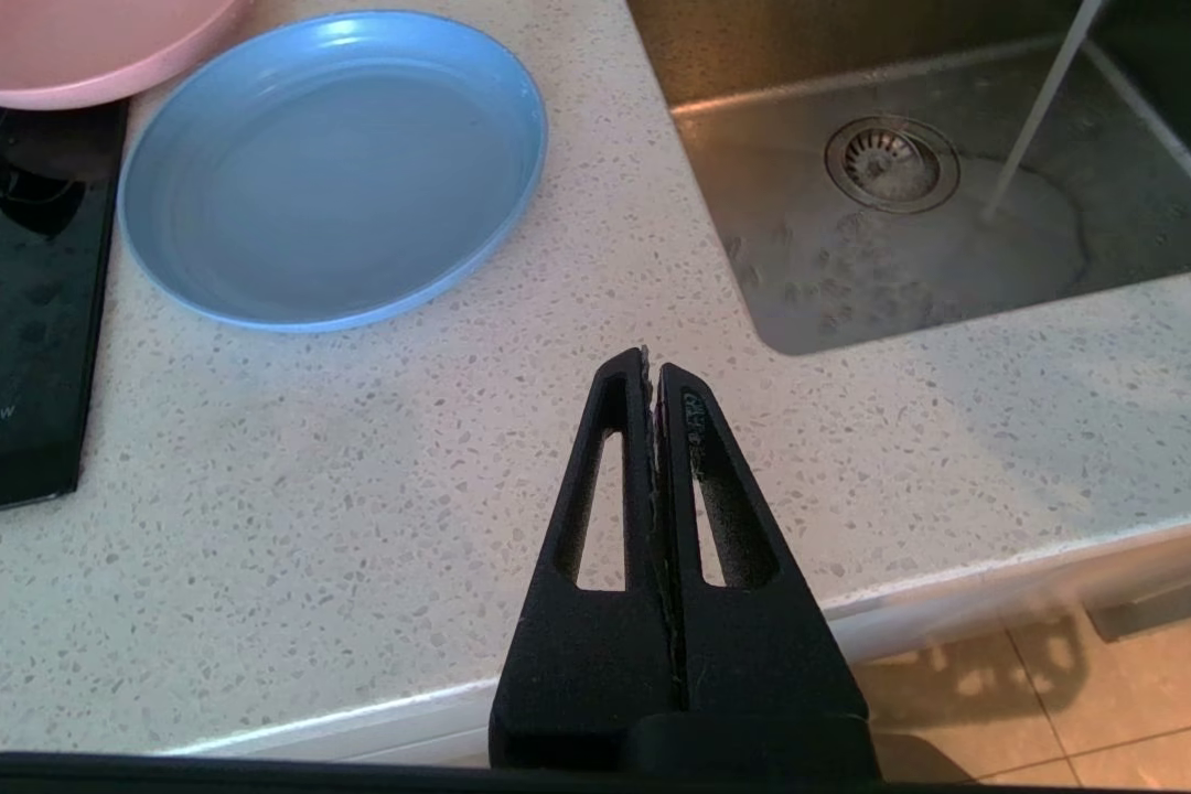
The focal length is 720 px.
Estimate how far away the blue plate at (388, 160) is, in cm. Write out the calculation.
True size ≈ 20.8 cm
Edges: (119, 217), (546, 127)
Size in the image = √((546 − 119)² + (217 − 127)²) = 436 px
Distance = focal length × true size ÷ size in the image = 720 × 20.8 ÷ 436 = 34.3 cm
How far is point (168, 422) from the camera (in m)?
0.30
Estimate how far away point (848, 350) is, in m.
0.30
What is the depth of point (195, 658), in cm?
25.8
